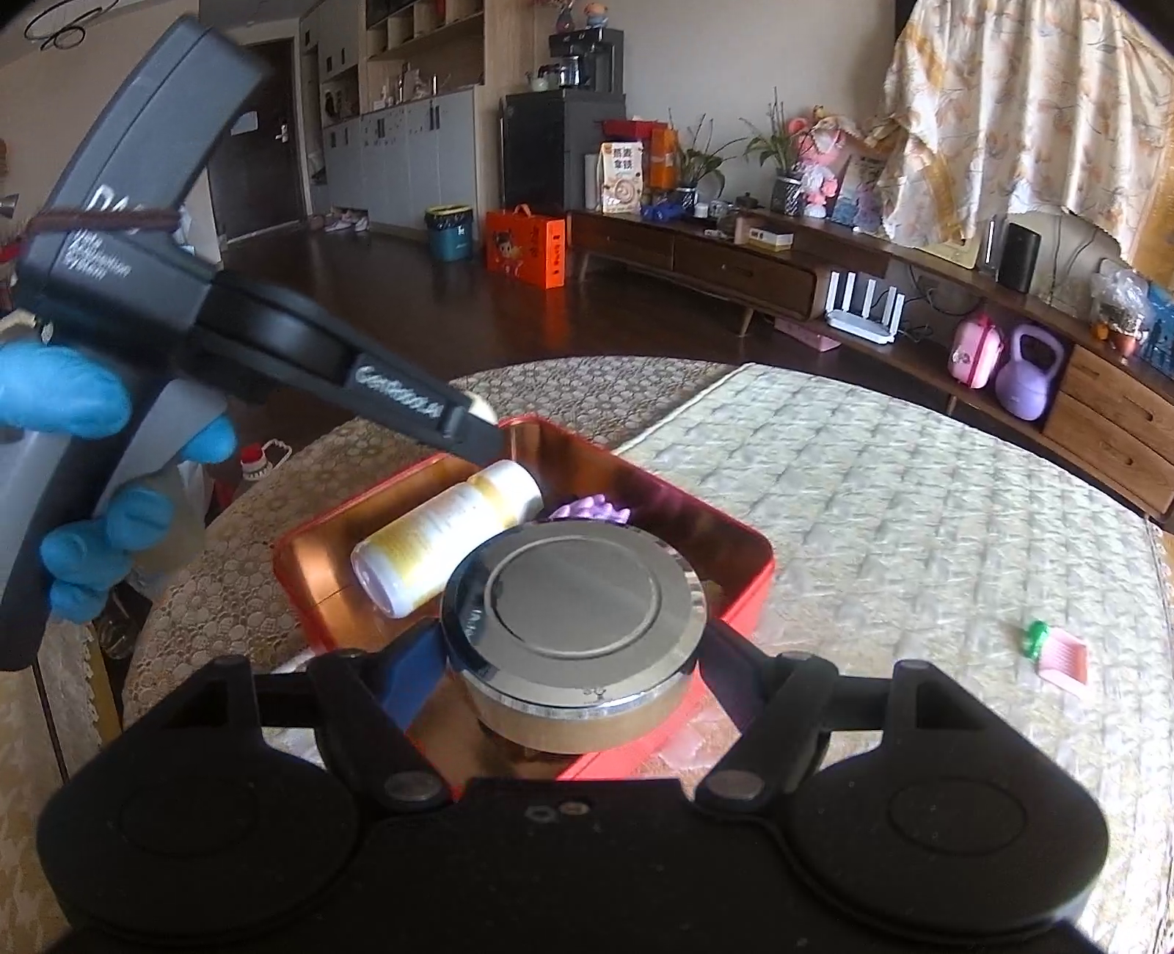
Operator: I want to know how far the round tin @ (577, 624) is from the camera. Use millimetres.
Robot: Approx. 117 millimetres.
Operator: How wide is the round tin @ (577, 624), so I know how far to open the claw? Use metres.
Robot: Approx. 0.056 metres.
